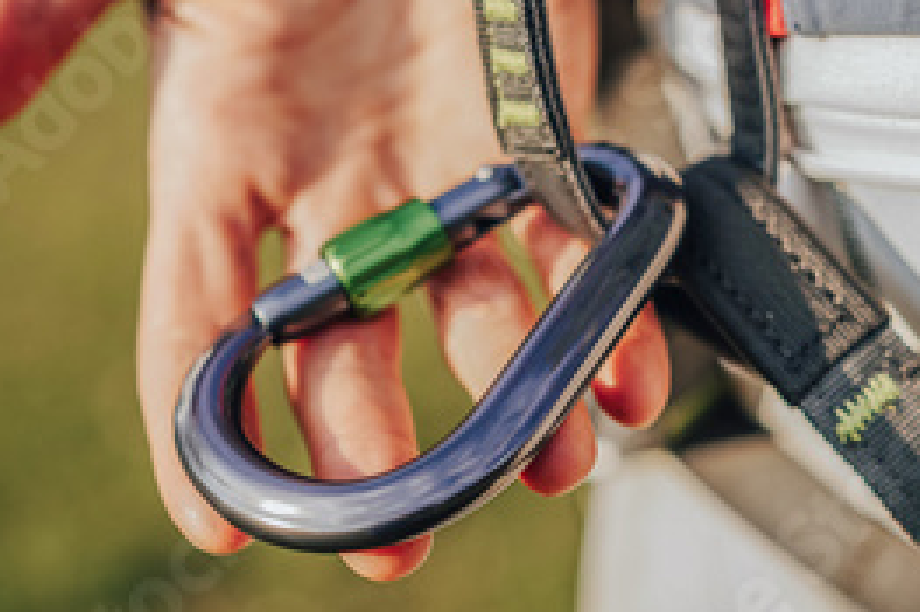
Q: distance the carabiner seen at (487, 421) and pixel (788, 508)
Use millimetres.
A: 87 millimeters.
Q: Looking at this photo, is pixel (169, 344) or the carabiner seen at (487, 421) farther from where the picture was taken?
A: Pixel (169, 344).
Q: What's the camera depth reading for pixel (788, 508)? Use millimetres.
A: 368 millimeters.
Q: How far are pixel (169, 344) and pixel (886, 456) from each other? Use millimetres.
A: 153 millimeters.
